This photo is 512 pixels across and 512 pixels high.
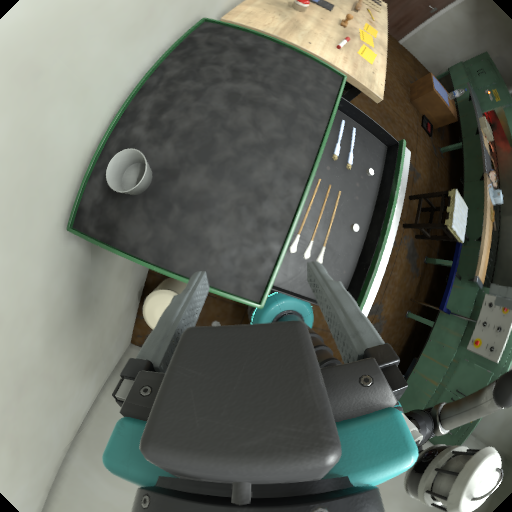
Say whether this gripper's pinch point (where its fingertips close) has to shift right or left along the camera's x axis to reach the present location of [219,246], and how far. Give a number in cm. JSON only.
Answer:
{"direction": "left", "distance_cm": 7.1}

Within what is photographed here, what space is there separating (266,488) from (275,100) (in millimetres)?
543

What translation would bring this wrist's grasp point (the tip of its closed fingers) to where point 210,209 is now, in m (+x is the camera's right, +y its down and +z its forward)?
(-0.088, -0.105, 0.220)

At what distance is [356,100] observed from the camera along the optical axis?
1456 millimetres

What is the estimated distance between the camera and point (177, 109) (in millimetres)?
348

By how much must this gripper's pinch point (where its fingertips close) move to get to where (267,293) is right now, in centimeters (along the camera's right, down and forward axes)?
(2.2, 5.9, 25.1)

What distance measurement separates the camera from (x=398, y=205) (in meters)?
0.526

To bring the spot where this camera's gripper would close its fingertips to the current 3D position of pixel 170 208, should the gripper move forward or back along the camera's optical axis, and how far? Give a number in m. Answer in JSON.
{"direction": "forward", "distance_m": 0.204}

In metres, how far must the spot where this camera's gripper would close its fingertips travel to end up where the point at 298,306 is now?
0.963

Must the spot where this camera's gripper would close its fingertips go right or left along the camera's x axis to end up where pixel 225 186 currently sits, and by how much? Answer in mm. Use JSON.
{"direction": "left", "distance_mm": 60}

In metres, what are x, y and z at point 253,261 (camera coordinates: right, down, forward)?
(-0.005, 0.011, 0.416)

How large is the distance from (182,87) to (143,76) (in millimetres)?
113

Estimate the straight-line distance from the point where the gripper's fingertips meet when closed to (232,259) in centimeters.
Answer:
24.4

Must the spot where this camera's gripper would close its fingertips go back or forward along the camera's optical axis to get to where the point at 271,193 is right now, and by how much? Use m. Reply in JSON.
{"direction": "forward", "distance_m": 0.242}

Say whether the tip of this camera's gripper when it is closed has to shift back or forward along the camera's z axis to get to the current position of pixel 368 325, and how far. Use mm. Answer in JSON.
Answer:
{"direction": "back", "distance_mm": 84}

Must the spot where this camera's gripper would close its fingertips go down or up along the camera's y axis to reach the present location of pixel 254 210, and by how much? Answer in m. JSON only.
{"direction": "up", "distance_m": 0.106}

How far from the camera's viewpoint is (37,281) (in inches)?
9.95

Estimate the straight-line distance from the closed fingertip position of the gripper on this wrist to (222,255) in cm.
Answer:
24.4

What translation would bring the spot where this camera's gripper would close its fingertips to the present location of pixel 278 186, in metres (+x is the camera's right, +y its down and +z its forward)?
(0.045, -0.158, 0.243)

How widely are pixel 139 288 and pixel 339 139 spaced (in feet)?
4.235
